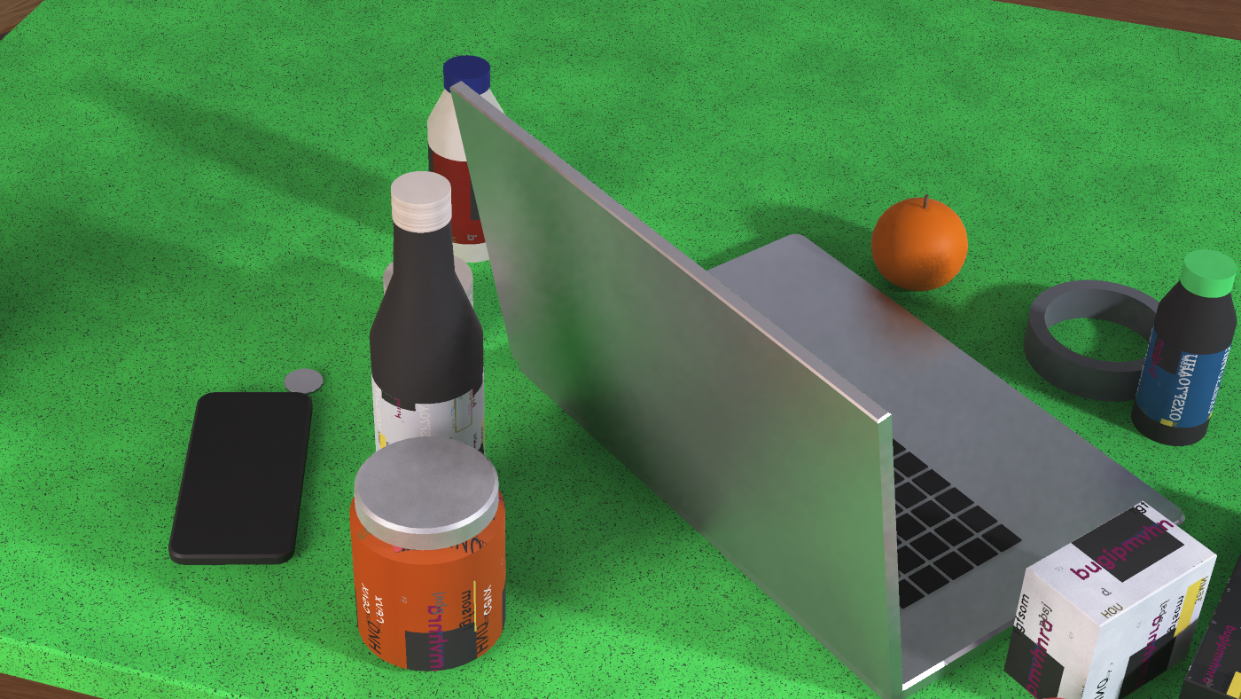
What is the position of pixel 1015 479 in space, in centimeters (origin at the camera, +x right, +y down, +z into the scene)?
(23.1, 7.6, 117.1)

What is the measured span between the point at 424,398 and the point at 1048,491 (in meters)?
0.38

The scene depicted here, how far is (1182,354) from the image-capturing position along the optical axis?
1.18m

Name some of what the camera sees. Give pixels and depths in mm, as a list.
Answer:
- bottle (1187,352): 1174 mm
- laptop (789,417): 962 mm

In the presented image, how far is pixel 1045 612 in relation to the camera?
1.02 meters

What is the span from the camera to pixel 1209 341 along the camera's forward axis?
3.830 feet

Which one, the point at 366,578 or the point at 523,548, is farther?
the point at 523,548

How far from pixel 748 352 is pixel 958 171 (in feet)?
1.76

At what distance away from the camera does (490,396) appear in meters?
1.24

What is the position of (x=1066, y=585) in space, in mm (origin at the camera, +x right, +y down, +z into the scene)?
(225, 119, 1010)

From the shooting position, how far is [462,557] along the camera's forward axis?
100.4 centimetres

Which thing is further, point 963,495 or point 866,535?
point 963,495

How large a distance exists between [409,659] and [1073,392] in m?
0.47

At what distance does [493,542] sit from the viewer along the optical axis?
3.339 feet

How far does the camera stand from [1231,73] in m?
1.57

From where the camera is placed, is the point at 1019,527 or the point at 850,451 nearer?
the point at 850,451

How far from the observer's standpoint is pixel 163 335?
4.171 ft

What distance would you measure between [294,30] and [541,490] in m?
0.57
